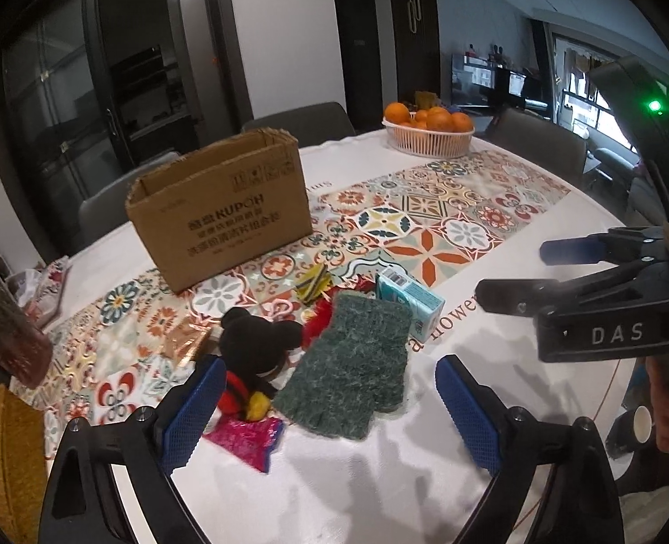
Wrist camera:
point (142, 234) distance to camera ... 27.7 centimeters.
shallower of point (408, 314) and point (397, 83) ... Point (408, 314).
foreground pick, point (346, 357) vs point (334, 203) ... Point (346, 357).
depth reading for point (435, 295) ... 24.9 centimeters.
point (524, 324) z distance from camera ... 26.9 centimeters.
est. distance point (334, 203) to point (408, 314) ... 33.6 centimeters.
